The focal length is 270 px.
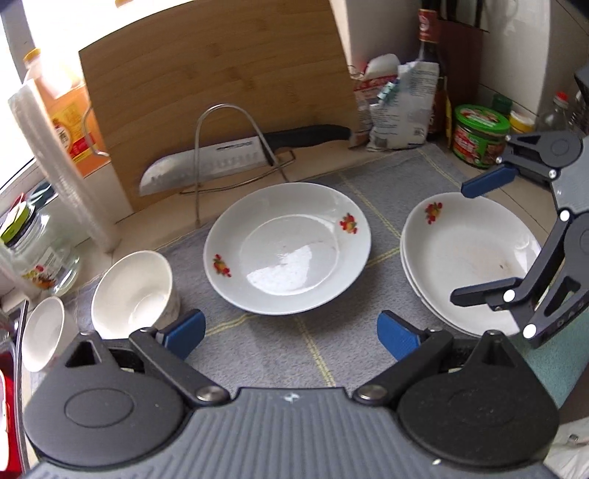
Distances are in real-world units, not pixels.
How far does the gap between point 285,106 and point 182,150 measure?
0.15 m

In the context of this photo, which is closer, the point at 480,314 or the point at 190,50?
the point at 480,314

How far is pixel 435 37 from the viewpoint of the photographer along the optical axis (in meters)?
0.30

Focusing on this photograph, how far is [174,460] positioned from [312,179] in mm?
375

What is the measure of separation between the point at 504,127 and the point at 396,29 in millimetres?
264

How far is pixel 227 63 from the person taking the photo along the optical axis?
0.28 m

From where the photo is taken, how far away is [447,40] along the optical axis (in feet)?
1.02

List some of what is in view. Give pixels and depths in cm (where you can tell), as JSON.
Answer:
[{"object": "wire rack", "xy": [197, 156]}, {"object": "single deep plate", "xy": [287, 250], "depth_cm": 31.3}, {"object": "bamboo cutting board", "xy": [221, 92], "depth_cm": 30.0}, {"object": "stacked plates", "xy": [468, 258], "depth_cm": 27.0}]

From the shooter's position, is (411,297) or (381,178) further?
(381,178)

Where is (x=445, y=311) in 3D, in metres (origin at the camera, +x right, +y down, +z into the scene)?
(0.148, 0.062, 0.229)

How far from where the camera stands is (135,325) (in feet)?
0.90

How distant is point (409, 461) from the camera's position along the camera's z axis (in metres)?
0.03

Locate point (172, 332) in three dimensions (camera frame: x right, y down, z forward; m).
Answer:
(-0.050, 0.036, 0.104)

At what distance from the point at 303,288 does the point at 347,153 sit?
0.27 meters

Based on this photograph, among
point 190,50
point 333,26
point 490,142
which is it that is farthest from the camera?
point 490,142

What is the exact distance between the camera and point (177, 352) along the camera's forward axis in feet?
0.34

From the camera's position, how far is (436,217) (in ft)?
0.94

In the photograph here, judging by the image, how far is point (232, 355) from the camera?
0.25m
